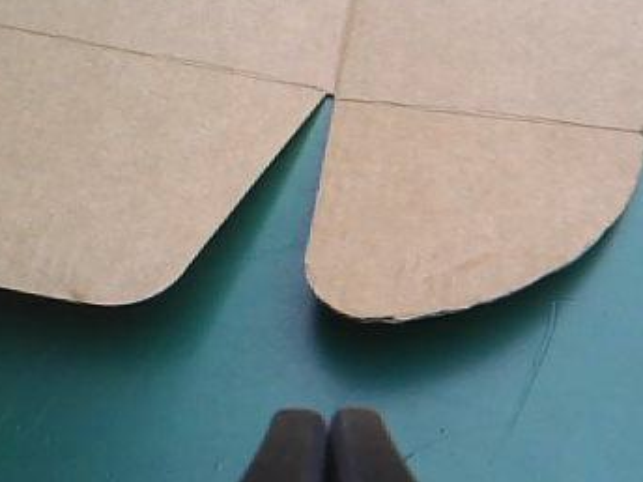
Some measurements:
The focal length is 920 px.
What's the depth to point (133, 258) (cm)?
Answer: It's about 25.7 cm away.
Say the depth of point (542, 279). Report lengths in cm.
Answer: Roughly 26.0 cm from the viewpoint.
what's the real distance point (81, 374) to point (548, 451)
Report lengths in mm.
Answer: 125 mm or so.
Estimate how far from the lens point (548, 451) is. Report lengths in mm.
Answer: It's 235 mm away.
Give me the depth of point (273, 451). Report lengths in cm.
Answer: Maybe 10.4 cm.
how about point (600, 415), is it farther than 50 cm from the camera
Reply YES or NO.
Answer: NO.
